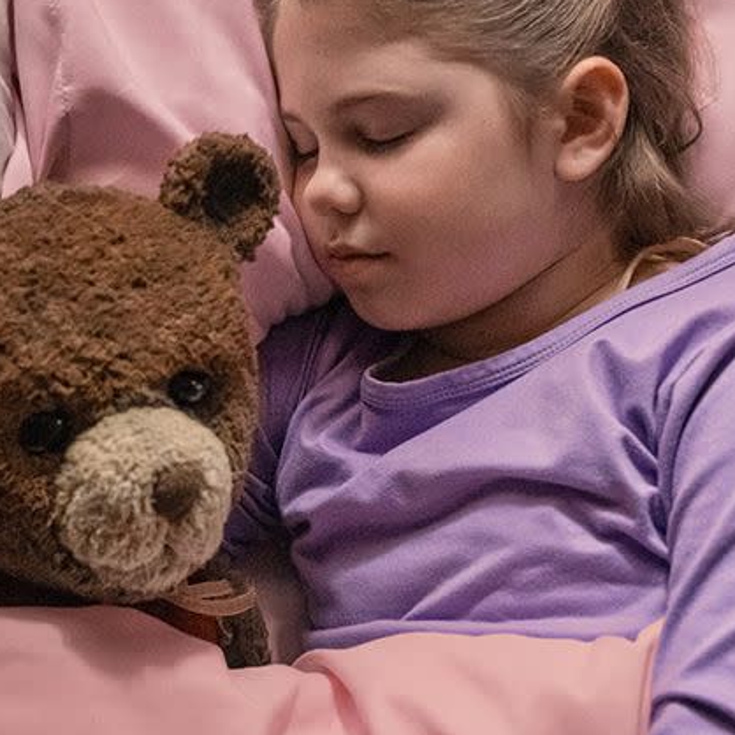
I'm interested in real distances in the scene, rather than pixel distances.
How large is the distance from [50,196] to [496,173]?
0.28 m

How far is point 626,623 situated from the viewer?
0.90 m

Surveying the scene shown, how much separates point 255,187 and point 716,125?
1.10 feet

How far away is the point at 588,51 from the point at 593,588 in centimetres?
33

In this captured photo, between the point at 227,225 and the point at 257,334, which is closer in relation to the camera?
the point at 227,225

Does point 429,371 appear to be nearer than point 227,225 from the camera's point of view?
No

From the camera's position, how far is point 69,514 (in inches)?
28.2

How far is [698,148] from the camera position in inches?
40.0

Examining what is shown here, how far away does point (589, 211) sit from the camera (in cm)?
100

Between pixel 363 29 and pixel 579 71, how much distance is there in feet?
0.44

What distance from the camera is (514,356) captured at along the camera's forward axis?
3.22 feet

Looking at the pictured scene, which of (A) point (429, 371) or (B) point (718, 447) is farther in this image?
(A) point (429, 371)

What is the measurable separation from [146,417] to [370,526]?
11.4 inches

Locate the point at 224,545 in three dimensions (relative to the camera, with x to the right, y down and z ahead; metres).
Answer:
(-0.09, 0.12, 1.05)

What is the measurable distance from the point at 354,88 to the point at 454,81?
60mm

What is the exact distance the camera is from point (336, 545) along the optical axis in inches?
39.5

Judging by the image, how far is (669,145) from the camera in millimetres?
1018

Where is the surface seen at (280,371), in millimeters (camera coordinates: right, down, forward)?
(-58, 3, 1065)

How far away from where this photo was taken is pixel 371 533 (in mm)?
987

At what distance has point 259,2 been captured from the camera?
1015mm

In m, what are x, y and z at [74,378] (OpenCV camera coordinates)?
(-0.13, 0.01, 0.72)
